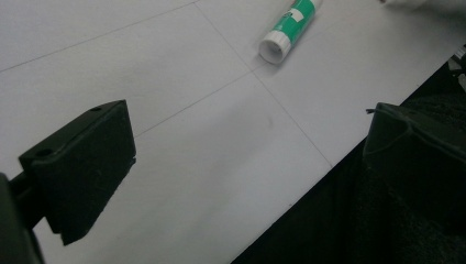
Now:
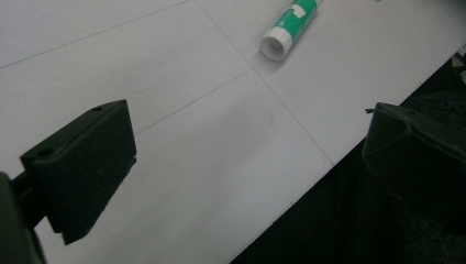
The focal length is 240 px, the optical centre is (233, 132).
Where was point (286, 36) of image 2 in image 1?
[284, 40]
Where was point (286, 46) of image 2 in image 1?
[284, 49]
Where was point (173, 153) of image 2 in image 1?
[172, 155]
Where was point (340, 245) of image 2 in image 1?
[339, 247]
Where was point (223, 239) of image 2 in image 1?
[223, 240]
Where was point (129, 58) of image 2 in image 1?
[129, 61]
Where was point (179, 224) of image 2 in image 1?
[179, 226]
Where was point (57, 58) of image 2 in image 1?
[58, 61]
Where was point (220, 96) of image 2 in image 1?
[219, 98]
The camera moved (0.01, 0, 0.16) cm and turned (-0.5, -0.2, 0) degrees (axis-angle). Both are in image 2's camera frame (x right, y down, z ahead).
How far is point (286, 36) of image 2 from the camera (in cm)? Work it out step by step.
Match in image 1: (284, 40)
Lens distortion: small
Corrected for the turn = (284, 40) rotated by (0.5, 0.2, 0) degrees = (285, 38)
Parallax in y = 38 - 36 = 2 px, too small to triangulate
Estimated depth: about 20.1 cm
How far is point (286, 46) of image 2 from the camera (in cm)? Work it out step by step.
Match in image 1: (284, 49)
Lens distortion: small
Corrected for the turn = (284, 49) rotated by (0.5, 0.2, 0) degrees = (285, 47)
Parallax in x = 285 - 286 = -1 px, too small to triangulate
Estimated depth: about 20.1 cm
